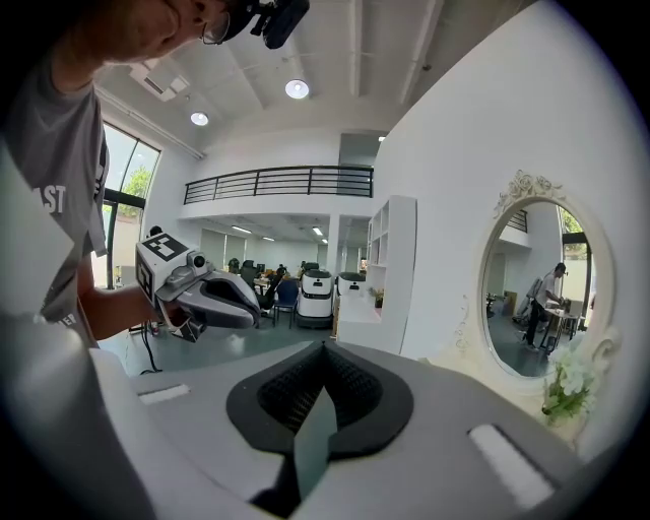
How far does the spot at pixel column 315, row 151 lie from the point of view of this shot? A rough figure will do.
about 384cm
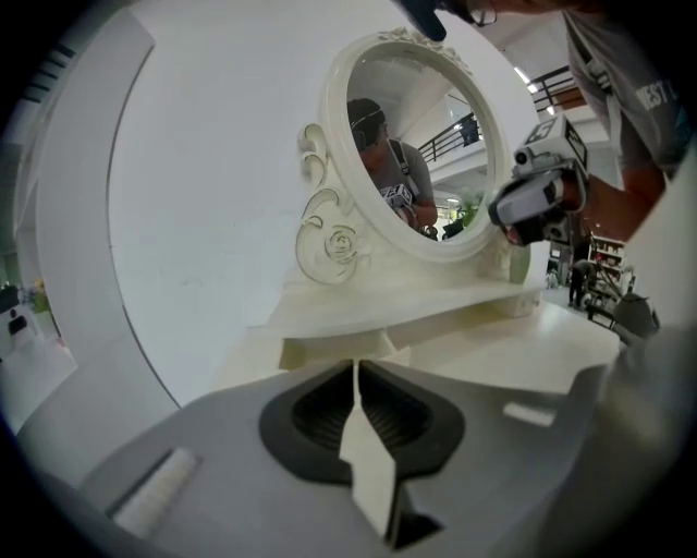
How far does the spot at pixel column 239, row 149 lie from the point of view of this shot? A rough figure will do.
about 25cm
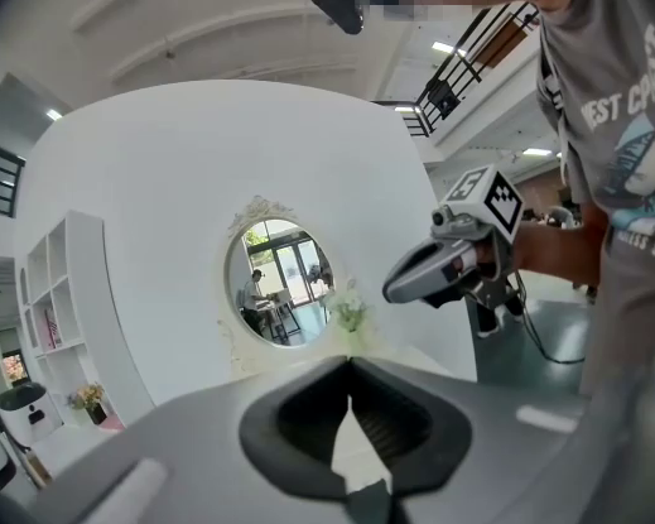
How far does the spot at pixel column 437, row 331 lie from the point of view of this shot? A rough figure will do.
about 92cm
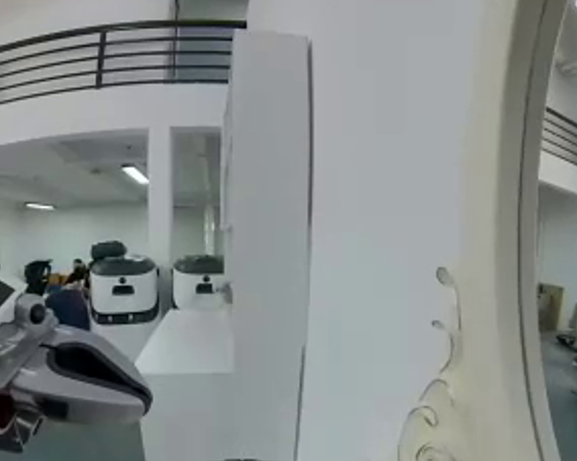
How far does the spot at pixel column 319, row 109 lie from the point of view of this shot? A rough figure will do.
about 98cm
